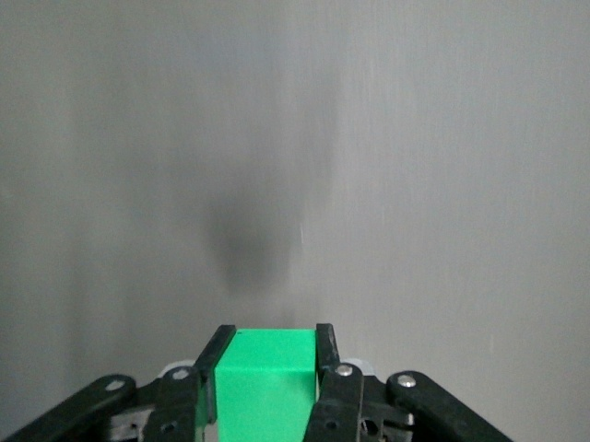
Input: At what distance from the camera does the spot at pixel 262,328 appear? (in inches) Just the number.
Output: 8.3
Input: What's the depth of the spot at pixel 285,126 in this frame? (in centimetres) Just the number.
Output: 19.8
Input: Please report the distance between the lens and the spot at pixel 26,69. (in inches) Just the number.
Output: 7.4
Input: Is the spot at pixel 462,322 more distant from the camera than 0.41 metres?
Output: Nope.
